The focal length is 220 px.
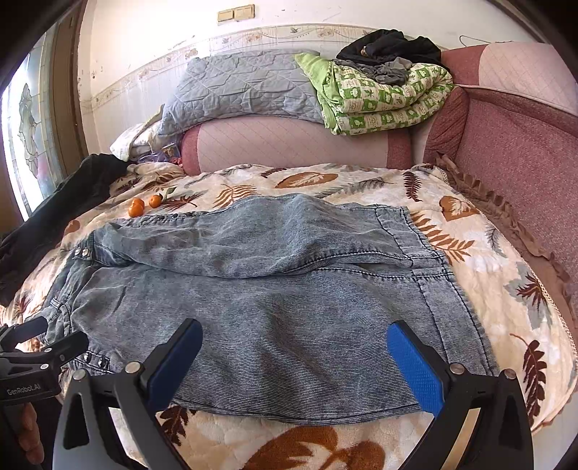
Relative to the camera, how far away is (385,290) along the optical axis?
8.80 inches

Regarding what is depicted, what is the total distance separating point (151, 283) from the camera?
9.89 inches

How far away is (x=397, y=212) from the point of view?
349 millimetres

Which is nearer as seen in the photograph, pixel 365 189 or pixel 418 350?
pixel 418 350

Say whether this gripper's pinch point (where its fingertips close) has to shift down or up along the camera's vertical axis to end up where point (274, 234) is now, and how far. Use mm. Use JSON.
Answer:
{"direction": "up", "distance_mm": 65}

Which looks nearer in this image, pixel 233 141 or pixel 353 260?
pixel 353 260

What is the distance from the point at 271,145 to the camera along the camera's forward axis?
0.623 metres

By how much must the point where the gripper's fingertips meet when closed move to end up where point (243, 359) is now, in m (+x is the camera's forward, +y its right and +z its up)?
(0.038, -0.042, -0.050)

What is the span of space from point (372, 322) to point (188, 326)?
6.24 inches

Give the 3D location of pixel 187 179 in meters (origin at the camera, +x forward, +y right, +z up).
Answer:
(0.613, -0.330, 0.236)

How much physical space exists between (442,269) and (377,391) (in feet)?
0.591

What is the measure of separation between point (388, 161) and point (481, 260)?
463 millimetres

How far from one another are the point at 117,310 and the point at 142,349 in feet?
0.255

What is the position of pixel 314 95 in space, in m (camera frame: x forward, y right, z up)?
(0.519, 0.062, 0.457)

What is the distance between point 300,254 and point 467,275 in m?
0.237

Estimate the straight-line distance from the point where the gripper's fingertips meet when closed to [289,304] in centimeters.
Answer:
8.5

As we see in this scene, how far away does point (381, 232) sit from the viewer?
0.296 meters

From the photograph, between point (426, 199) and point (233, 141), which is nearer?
point (426, 199)

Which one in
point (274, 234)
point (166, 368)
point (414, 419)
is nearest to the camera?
point (166, 368)

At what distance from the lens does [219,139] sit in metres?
0.626

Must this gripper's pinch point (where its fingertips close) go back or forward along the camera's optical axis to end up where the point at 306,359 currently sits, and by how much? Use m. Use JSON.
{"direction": "forward", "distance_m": 0.040}

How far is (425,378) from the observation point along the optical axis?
0.064 metres

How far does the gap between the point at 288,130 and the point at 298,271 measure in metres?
0.528

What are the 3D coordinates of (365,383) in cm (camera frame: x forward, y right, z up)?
(14.8, 5.7, -10.1)

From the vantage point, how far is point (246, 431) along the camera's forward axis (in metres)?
0.129

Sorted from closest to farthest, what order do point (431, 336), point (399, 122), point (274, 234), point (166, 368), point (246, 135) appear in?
point (166, 368) → point (431, 336) → point (274, 234) → point (399, 122) → point (246, 135)

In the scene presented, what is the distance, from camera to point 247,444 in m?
0.121
